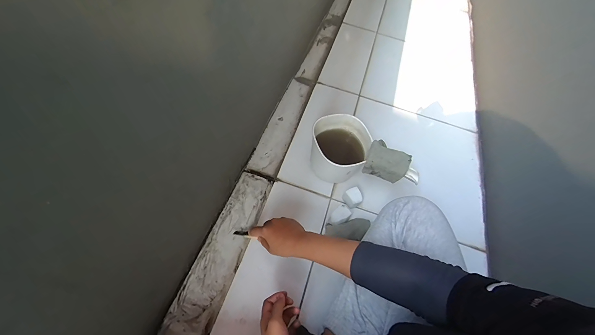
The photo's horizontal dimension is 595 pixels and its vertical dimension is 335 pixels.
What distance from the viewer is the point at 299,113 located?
2.655 ft

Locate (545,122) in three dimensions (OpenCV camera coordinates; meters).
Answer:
(0.540, -0.098, 0.572)

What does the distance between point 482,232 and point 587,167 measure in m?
0.24

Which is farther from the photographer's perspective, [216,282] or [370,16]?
[370,16]

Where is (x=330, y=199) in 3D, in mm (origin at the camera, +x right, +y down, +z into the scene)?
(82, 81, 659)

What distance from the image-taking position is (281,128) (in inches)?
30.50

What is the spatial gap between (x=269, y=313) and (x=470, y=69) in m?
1.13

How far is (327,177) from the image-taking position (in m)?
0.68

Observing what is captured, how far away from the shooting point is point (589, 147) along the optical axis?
51.7 cm

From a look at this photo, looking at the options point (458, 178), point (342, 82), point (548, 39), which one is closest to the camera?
point (548, 39)

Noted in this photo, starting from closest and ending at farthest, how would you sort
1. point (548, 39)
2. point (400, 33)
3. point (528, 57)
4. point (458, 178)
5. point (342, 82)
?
point (548, 39)
point (528, 57)
point (458, 178)
point (342, 82)
point (400, 33)

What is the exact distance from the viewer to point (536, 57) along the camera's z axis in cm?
58.8

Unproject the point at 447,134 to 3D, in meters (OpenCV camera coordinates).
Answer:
(0.474, -0.106, 0.829)

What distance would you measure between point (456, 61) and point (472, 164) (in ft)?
2.04

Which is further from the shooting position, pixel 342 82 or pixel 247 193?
pixel 342 82

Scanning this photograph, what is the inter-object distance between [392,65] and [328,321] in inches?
33.63

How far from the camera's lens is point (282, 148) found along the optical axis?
738 mm

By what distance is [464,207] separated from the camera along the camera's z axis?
0.70m

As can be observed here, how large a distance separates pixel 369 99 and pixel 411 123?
0.505ft

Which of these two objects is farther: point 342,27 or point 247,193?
point 342,27

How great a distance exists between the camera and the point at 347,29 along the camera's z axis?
41.12 inches

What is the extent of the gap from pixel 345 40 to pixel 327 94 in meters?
0.30

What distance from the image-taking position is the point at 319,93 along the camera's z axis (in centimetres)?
84.5
